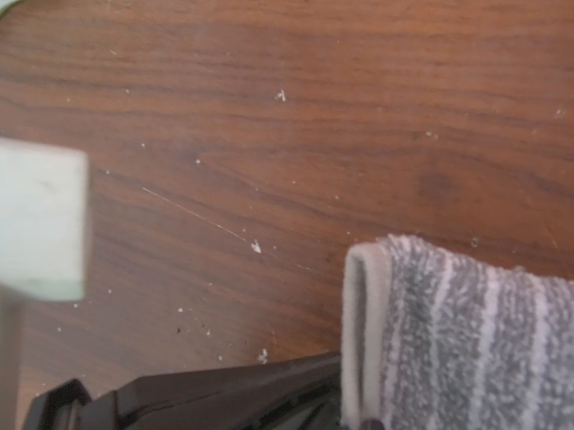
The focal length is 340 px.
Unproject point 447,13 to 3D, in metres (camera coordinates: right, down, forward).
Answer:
(0.063, -0.073, 0.132)

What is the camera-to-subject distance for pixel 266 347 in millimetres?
161

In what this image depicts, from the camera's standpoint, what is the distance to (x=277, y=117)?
167mm

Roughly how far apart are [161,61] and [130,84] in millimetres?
25

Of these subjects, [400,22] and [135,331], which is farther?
[135,331]

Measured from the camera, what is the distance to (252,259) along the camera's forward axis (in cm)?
16.7

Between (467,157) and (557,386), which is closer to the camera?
(557,386)

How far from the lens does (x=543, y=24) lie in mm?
114

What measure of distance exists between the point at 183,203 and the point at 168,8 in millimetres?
99

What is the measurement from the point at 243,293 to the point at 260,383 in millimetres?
64

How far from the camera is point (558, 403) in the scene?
0.256 ft

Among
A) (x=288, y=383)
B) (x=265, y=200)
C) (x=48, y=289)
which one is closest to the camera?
(x=48, y=289)

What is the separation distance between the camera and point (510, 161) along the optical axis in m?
0.116

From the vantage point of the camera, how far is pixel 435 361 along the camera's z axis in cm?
9.4

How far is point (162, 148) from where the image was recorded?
20.2cm

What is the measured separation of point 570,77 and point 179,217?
0.182 m

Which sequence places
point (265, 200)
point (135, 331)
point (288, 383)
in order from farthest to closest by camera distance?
point (135, 331), point (265, 200), point (288, 383)

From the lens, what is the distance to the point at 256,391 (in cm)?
10.5

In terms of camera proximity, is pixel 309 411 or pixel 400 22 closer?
pixel 309 411

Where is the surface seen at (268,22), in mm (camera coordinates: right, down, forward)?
(-7, -84, 173)

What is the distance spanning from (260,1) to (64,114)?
0.147 meters

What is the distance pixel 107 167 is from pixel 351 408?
198 millimetres

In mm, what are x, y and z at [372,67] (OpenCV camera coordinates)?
(37, -58, 146)
